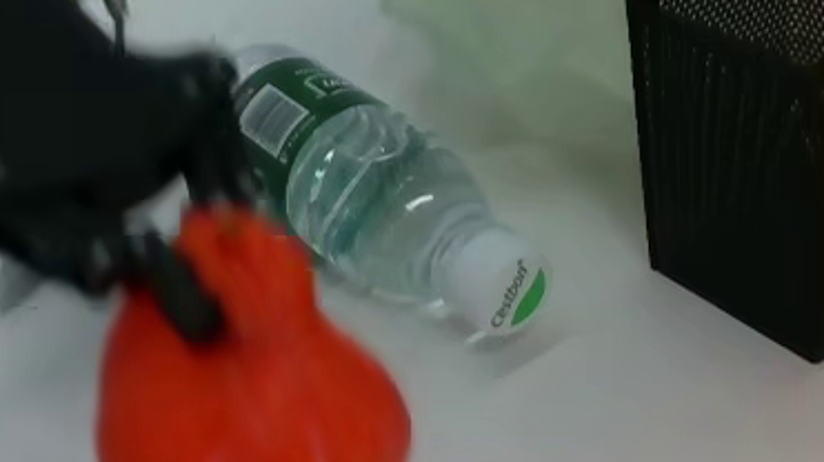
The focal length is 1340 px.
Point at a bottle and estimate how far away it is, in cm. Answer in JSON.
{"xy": [378, 198], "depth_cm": 46.6}
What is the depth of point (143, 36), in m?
0.705
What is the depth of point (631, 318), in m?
0.454
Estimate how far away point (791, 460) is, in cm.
39.2
